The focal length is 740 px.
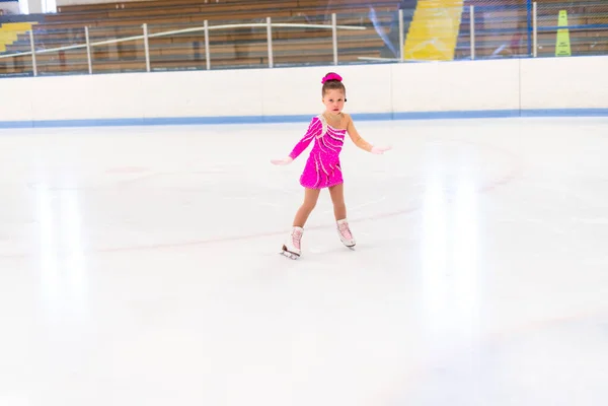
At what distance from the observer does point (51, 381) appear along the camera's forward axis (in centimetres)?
181

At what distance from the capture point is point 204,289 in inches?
101

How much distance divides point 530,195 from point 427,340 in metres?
2.34

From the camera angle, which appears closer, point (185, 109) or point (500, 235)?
point (500, 235)

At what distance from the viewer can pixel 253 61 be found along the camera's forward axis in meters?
9.65

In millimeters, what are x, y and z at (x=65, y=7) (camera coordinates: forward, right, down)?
(13938, -4511, -3687)

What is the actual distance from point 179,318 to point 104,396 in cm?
57

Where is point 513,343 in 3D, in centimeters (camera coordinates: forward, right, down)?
(196, 56, 37)

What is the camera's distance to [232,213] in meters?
3.91

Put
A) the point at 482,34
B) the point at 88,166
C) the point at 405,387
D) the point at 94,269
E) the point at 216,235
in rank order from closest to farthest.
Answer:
the point at 405,387
the point at 94,269
the point at 216,235
the point at 88,166
the point at 482,34

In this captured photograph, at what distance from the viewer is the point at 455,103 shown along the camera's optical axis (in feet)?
29.6

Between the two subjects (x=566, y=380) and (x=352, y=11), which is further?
(x=352, y=11)

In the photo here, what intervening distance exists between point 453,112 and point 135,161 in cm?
439

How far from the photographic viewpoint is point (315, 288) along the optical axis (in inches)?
100.0

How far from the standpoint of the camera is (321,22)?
9461 mm

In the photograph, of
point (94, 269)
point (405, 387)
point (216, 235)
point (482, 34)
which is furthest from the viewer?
point (482, 34)

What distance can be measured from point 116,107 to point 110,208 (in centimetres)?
623

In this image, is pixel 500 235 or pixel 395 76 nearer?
pixel 500 235

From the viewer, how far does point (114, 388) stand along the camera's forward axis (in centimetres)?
175

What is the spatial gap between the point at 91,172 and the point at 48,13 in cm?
765

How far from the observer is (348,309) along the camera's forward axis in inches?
91.0

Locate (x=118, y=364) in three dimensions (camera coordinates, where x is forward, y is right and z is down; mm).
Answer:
(1894, -478, 415)

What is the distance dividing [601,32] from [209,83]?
488cm
